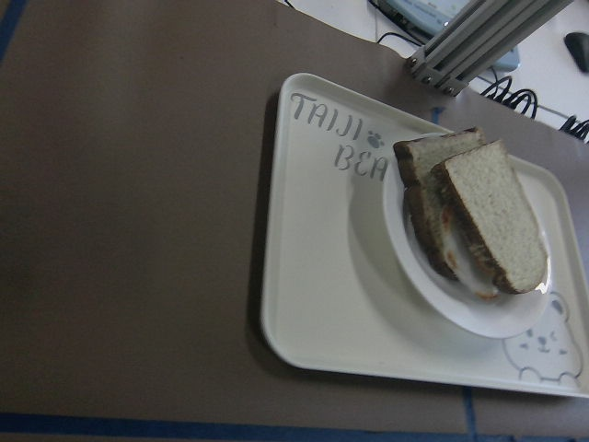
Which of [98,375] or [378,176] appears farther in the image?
[378,176]

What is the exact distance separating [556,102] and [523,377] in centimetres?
64.2

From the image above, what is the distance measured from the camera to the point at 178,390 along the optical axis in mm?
275

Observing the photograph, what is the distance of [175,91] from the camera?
0.35 meters

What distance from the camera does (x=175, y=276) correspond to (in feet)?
0.97

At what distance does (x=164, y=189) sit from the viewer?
0.32 m

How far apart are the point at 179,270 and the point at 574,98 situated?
91.8 centimetres

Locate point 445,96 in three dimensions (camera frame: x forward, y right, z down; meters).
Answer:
(0.505, 0.178, -0.150)

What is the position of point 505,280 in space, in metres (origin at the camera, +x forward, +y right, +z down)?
(0.393, 0.194, 0.052)

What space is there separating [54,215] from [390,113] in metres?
0.32

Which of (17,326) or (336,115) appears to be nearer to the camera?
(17,326)

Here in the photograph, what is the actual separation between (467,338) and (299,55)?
313 millimetres

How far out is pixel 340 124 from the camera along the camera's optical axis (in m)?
0.41

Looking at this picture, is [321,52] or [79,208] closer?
[79,208]

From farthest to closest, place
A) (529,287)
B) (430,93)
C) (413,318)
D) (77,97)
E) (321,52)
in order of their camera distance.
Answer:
(430,93)
(321,52)
(529,287)
(413,318)
(77,97)

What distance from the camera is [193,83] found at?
35.7 cm

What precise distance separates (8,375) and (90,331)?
0.154 feet

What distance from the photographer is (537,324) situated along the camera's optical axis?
437 millimetres

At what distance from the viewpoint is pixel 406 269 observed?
0.37m

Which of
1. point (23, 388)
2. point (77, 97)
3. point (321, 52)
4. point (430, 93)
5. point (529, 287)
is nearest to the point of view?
point (23, 388)

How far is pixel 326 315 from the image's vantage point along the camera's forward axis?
335 millimetres

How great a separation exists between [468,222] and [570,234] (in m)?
0.20

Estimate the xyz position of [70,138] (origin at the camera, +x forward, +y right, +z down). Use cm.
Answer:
(29.8, -15.7, -5.9)
